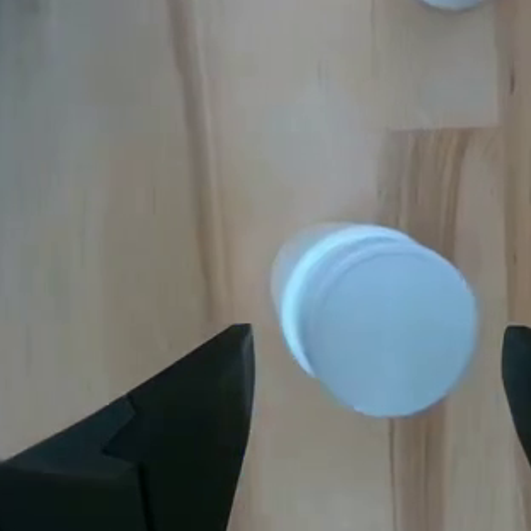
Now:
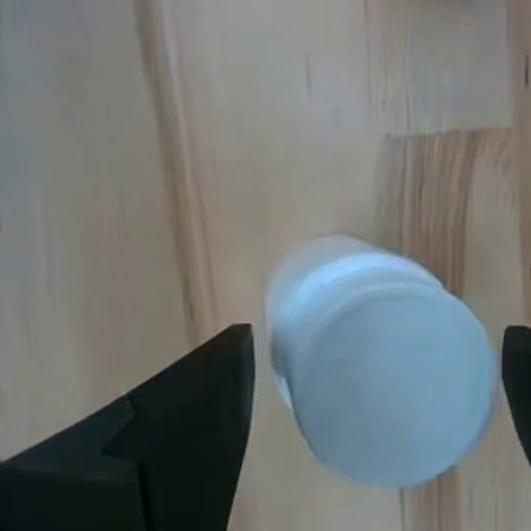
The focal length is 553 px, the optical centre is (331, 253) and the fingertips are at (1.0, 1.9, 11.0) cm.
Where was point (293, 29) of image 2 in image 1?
[308, 34]
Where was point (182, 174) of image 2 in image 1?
[206, 161]
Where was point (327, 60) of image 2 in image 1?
[337, 62]
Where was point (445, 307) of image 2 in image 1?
[433, 264]
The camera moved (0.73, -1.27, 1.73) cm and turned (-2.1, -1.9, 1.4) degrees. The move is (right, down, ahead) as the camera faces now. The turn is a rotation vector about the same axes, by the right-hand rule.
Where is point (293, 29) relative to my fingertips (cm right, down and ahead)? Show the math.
Match in image 1: (308, 34)
Lens distortion: small
With the camera's turn undone = (308, 34) rotated by (2.1, 1.9, -1.4) degrees = (320, 11)
Disparity in x = 320 - 293 = 27 px
Pixels from centre = 320 - 331 = -11 px
Depth = (focal length × move right - pixels from centre × move ahead) / disparity = (553 × 0.73 - (-11) × 1.73) / 27 = (403.69 - (-19.03)) / 27 = 422.72 / 27 = 15.7 cm
Right of the camera = (x - centre x) × depth / focal length = (293 - 331) × 15.7 / 553 = -1.1 cm
Down from the camera = (y - centre y) × depth / focal length = (29 - 253) × 15.7 / 553 = -6.4 cm
Offset = (right, down, depth) - fingertips = (-1.1, -6.4, 15.7) - (1.0, 1.9, 11.0) = (-2.1, -8.3, 4.7) cm
If I closed now, would that point be between the fingertips? no
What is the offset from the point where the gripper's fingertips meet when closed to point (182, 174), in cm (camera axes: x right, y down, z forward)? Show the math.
Match in image 1: (206, 161)
Lens distortion: small
With the camera's turn undone = (206, 161) rotated by (2.1, 1.9, -1.4) degrees = (222, 144)
Disparity in x = 222 - 182 = 40 px
Pixels from centre = 222 - 331 = -109 px
Depth = (focal length × move right - pixels from centre × move ahead) / disparity = (553 × 0.73 - (-109) × 1.73) / 40 = (403.69 - (-188.57)) / 40 = 592.26 / 40 = 14.8 cm
Right of the camera = (x - centre x) × depth / focal length = (182 - 331) × 14.8 / 553 = -4.0 cm
Down from the camera = (y - centre y) × depth / focal length = (174 - 253) × 14.8 / 553 = -2.1 cm
Offset = (right, down, depth) - fingertips = (-4.0, -2.1, 14.8) - (1.0, 1.9, 11.0) = (-5.0, -4.0, 3.8) cm
If I closed now, would that point be between the fingertips? no
